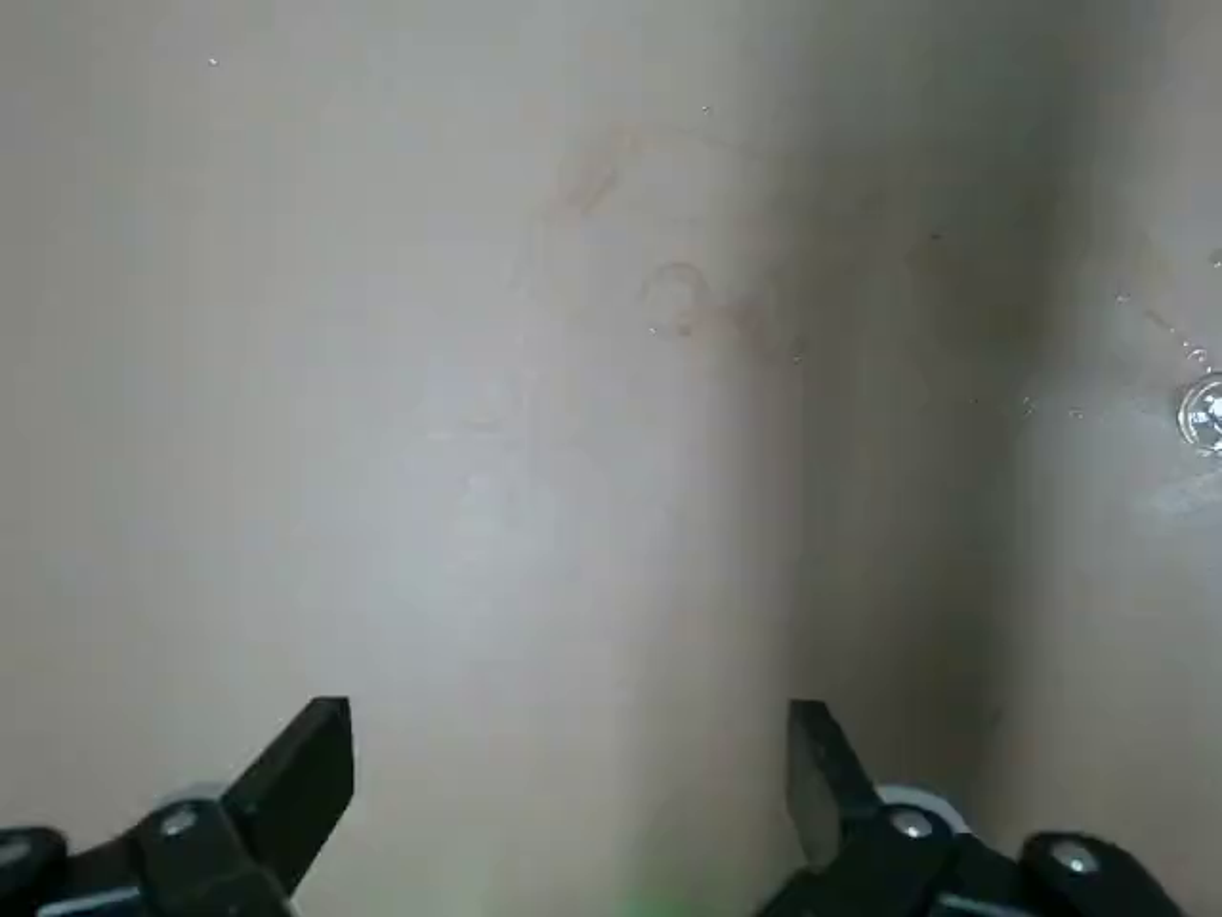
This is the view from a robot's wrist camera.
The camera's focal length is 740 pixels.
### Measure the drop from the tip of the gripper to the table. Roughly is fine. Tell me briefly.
The drop is 0.43 metres.

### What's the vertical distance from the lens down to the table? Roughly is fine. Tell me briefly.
It's 0.57 metres up.

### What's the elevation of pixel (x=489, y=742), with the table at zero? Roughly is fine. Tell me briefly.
Its height is 0.00 metres.

